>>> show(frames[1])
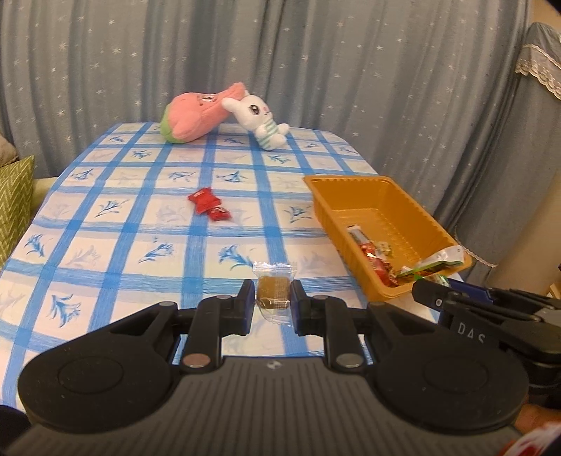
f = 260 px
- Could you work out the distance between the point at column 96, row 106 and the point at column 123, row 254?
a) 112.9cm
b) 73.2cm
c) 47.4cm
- b)
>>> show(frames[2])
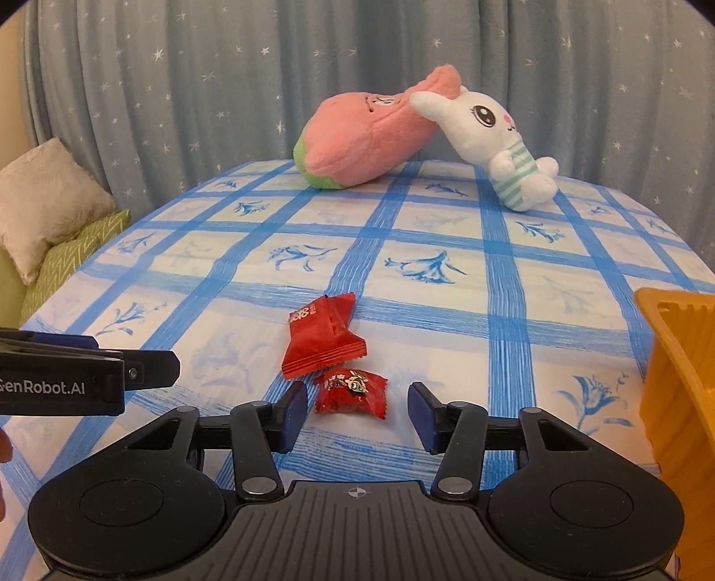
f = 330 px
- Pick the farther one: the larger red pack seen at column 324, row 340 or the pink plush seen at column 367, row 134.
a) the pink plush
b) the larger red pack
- a)
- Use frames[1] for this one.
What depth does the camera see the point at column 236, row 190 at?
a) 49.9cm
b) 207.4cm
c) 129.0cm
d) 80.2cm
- a)
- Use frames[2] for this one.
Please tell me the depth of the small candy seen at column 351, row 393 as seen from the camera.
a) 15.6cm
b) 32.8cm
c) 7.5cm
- a)
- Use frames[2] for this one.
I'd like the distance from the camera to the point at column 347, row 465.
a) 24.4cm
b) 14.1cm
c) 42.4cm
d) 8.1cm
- b)
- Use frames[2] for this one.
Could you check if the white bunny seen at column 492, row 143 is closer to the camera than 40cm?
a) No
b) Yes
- b)
